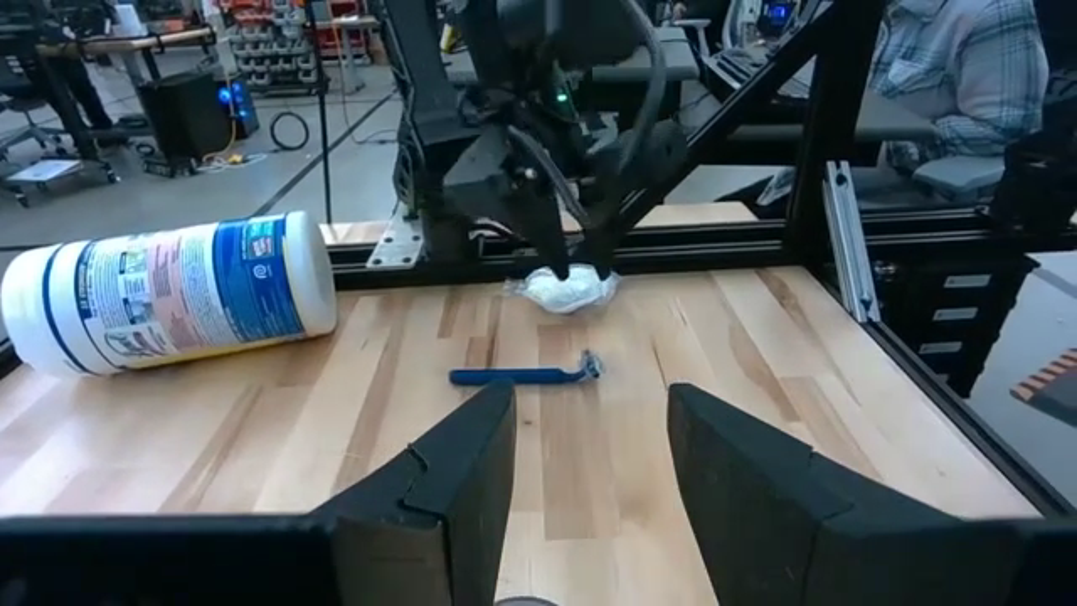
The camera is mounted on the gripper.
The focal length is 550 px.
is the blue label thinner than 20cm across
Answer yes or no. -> yes
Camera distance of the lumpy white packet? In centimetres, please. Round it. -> 47
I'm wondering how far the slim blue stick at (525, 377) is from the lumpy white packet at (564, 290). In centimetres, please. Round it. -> 10
